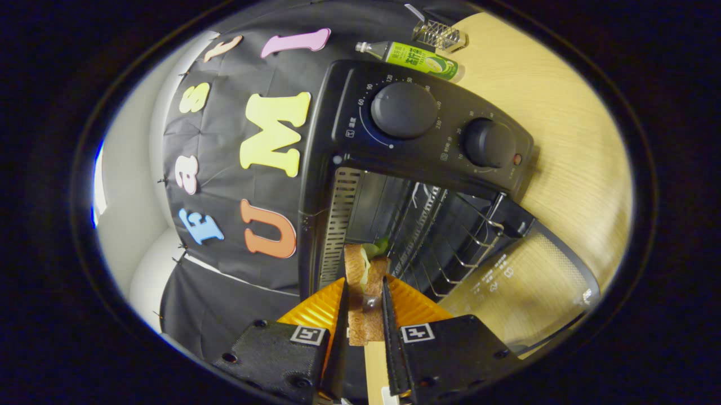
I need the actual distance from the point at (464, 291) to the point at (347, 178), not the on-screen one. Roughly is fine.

Around 203 mm, point to point.

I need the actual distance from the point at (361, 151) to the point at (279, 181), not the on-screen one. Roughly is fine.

Around 656 mm, point to point.

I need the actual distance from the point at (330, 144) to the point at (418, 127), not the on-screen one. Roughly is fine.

Around 48 mm, point to point.

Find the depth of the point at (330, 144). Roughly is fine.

Its depth is about 93 mm.

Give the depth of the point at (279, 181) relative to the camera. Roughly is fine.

657 mm from the camera.

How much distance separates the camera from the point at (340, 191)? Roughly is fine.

About 111 mm.

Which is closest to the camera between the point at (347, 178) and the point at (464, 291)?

I'd say the point at (347, 178).

